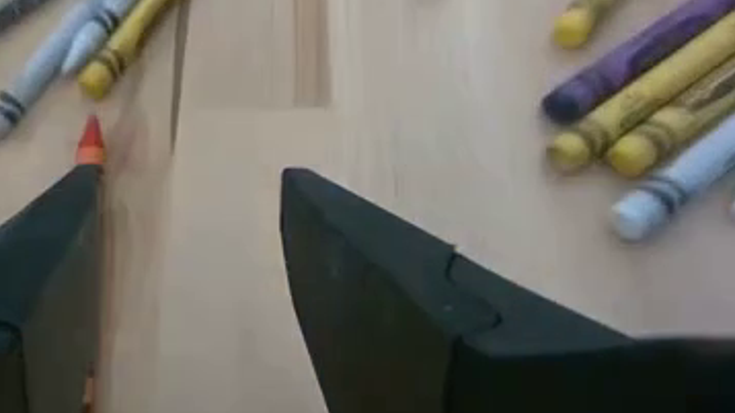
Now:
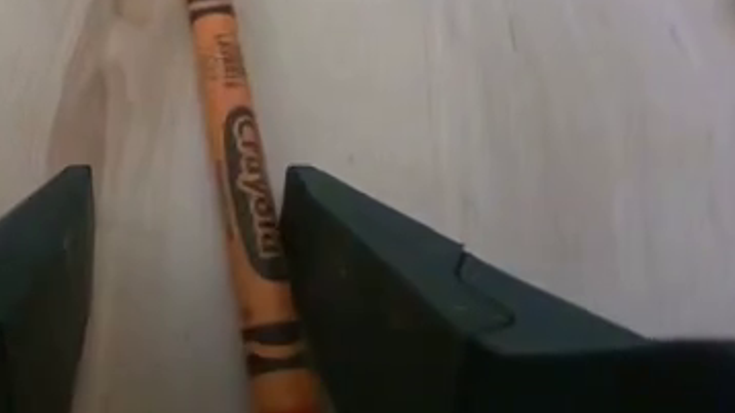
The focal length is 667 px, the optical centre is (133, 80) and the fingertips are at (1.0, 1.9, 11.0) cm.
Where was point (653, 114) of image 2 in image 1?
[487, 243]
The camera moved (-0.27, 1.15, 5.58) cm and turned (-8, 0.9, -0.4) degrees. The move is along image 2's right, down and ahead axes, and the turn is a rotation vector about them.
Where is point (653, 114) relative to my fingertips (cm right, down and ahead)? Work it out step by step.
Same point in image 1: (487, 243)
Lens distortion: small
With the camera's turn undone = (487, 243) rotated by (8, -0.9, 0.4) degrees = (465, 148)
Shift in x = 465 - 653 = -188 px
Pixels from centre = 465 - 133 = 332 px
Depth = (focal length * move right - pixels from centre * move ahead) / shift = (667 * (-0.27) - 332 * 5.58) / (-188) = (-180.09 - 1852.56) / (-188) = -2032.65 / (-188) = 10.8 cm
Right of the camera: about 8.6 cm
Down from the camera: about 0.6 cm
Offset = (right, down, depth) - fingertips = (8.6, 0.6, 10.8) - (1.0, 1.9, 11.0) = (7.6, -1.3, -0.2) cm
Would closing now pinch that exact spot? no
